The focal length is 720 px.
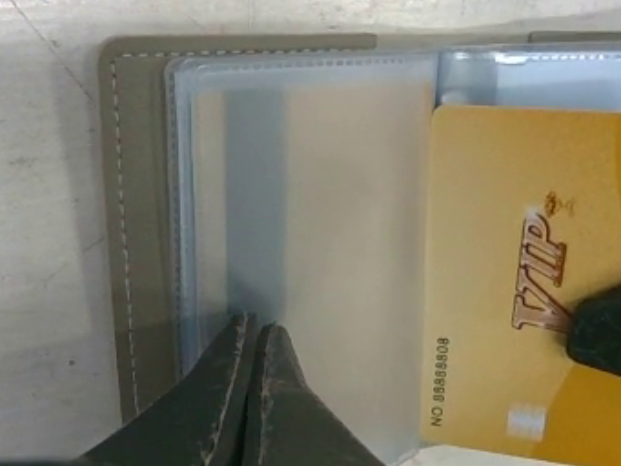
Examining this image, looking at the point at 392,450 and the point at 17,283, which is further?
the point at 392,450

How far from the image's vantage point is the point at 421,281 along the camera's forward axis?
0.162m

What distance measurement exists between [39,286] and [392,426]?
86 millimetres

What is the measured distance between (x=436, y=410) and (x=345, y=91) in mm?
79

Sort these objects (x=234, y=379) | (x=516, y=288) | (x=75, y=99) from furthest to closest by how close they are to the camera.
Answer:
1. (x=516, y=288)
2. (x=75, y=99)
3. (x=234, y=379)

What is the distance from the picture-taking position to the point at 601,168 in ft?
0.490

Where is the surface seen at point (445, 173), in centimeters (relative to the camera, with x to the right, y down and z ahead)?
(2.9, -1.3, 15.6)

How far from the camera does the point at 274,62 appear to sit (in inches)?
5.46

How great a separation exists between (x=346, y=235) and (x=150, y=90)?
5.0 centimetres

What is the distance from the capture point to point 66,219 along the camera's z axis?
136 millimetres

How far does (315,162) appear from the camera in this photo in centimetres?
14.6

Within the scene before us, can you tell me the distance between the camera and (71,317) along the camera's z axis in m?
0.141

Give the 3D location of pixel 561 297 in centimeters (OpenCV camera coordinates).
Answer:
(5.5, 1.4, 16.0)

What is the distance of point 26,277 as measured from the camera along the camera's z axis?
0.135 metres

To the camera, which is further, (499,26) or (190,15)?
(499,26)

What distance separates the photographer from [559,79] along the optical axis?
0.525 ft

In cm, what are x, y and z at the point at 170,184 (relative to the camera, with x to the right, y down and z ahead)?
(-2.7, -0.9, 13.8)

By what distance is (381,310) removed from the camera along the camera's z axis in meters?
0.160

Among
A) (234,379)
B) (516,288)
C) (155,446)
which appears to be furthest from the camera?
(516,288)

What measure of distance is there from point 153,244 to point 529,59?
0.090 meters

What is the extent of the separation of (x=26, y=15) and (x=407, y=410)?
11.7 cm

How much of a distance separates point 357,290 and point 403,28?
5.9 cm

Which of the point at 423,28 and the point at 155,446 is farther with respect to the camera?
the point at 423,28
